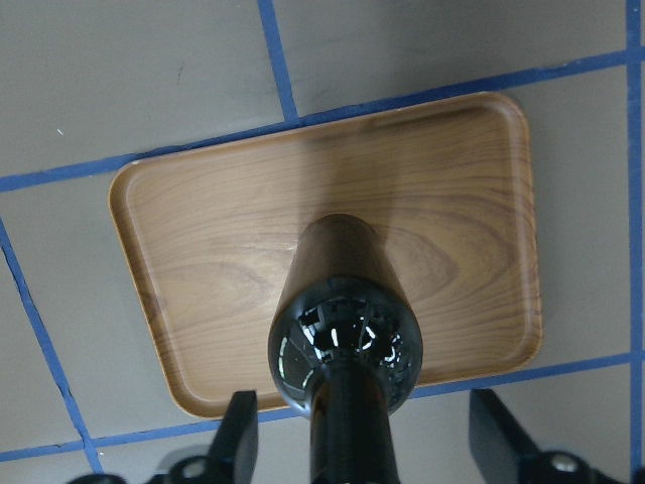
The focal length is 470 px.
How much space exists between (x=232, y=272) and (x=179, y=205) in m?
0.066

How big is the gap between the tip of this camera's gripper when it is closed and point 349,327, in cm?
4.5

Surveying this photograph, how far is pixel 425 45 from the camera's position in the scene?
325 mm

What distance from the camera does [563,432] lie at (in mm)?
416

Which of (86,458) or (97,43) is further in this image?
(86,458)

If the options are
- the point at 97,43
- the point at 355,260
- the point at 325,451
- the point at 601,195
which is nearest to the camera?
the point at 325,451

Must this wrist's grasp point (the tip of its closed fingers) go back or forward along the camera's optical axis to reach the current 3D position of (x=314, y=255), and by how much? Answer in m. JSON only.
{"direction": "forward", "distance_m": 0.106}

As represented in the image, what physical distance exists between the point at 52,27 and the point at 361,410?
0.333 m

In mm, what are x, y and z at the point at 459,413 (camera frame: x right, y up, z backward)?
(118, -149, -411)

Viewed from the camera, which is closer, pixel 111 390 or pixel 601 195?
pixel 601 195

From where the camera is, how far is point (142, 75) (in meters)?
0.332

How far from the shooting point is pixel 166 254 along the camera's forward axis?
1.209 ft

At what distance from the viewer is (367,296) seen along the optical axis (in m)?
0.208

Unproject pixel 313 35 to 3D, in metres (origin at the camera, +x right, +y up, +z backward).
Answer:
(-0.008, 0.144, -0.324)

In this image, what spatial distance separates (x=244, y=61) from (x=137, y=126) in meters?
0.092

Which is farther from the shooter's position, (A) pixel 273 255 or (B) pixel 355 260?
(A) pixel 273 255

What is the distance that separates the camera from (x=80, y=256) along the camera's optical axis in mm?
371

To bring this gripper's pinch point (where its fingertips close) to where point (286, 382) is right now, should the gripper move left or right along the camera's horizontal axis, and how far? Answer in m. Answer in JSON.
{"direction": "left", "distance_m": 0.029}

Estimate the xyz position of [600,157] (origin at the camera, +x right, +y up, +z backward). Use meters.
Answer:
(0.204, 0.064, -0.346)

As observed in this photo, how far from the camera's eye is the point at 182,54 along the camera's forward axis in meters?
0.328

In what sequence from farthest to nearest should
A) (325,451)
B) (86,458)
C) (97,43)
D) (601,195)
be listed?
(86,458), (601,195), (97,43), (325,451)

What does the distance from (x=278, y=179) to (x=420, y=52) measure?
0.443 feet

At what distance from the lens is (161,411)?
412 mm

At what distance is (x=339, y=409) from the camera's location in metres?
0.158

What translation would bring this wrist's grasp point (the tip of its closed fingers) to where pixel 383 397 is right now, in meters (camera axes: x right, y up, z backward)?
(0.010, -0.001, -0.017)

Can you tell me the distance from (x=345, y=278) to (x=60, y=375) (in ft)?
1.043

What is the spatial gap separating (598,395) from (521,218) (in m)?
0.180
